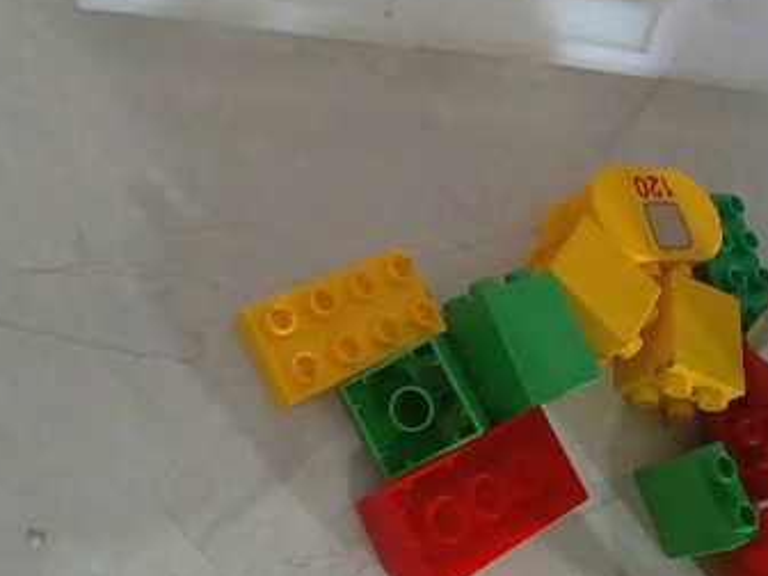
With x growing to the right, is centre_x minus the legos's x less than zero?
yes
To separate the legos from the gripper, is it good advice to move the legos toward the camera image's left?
no
